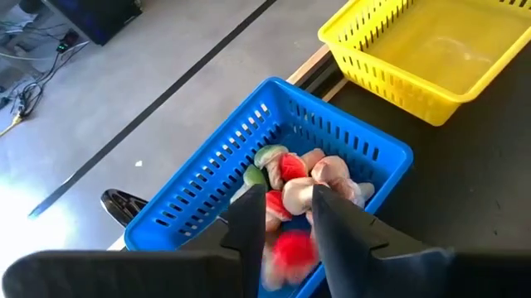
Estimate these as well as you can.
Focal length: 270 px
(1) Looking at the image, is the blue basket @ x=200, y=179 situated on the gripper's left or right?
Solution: left
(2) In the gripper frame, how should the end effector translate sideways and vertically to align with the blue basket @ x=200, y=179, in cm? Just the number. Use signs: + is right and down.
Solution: [-6.0, 3.2]
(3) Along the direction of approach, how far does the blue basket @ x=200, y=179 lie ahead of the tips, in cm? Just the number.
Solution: 8.3
